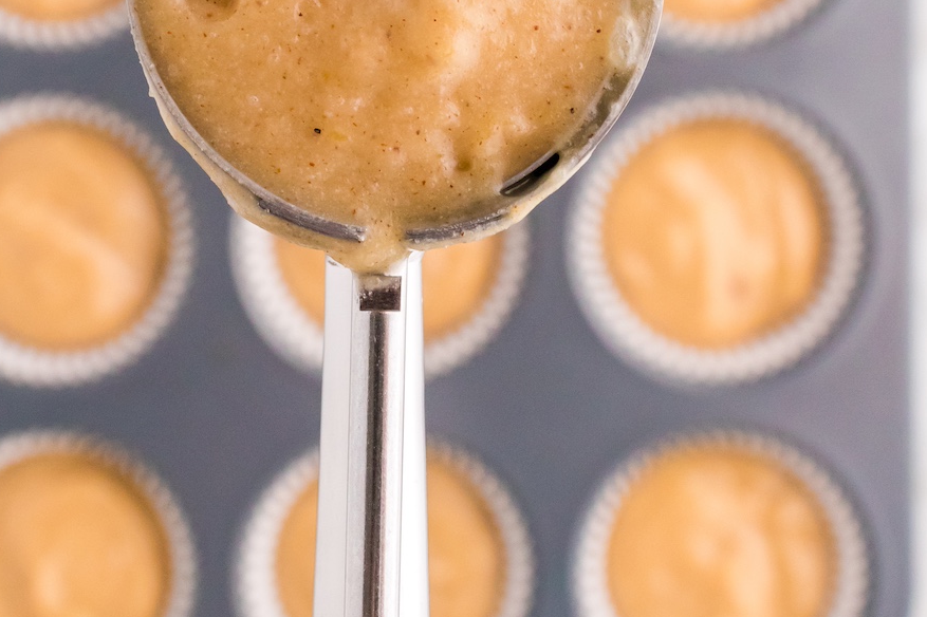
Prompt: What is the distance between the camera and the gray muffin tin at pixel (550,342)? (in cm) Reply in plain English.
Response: Along the camera's viewing axis, the gray muffin tin at pixel (550,342) is 54.7 cm out.

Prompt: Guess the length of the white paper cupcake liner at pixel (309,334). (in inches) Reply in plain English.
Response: The estimate for the length of the white paper cupcake liner at pixel (309,334) is 2.7 in.

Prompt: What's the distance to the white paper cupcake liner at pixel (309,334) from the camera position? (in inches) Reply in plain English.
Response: From the viewpoint of this photo, the white paper cupcake liner at pixel (309,334) is 21.8 in away.

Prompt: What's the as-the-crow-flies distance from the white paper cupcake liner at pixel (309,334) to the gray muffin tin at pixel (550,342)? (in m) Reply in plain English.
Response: The actual distance between the white paper cupcake liner at pixel (309,334) and the gray muffin tin at pixel (550,342) is close to 0.062 m.

